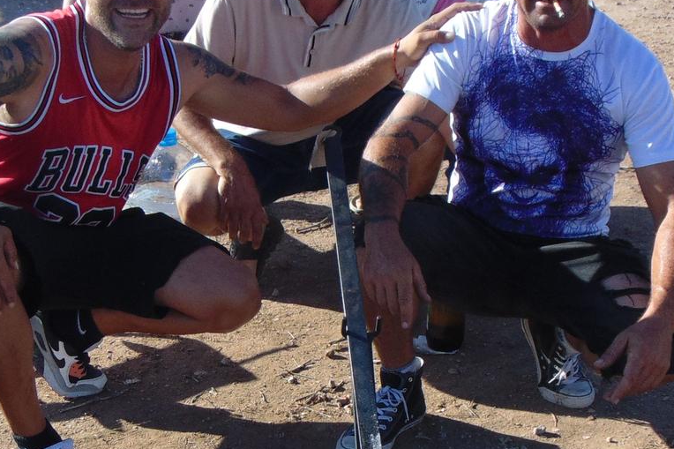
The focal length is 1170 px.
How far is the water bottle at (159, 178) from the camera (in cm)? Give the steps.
Endpoints: (170, 128), (151, 213)
True size ≈ 36.7 cm
Size in the image = √((170 − 151)² + (213 − 128)²) = 87 px
Depth = focal length × true size / size in the image = 1170 × 36.7 / 87 = 493.6 cm
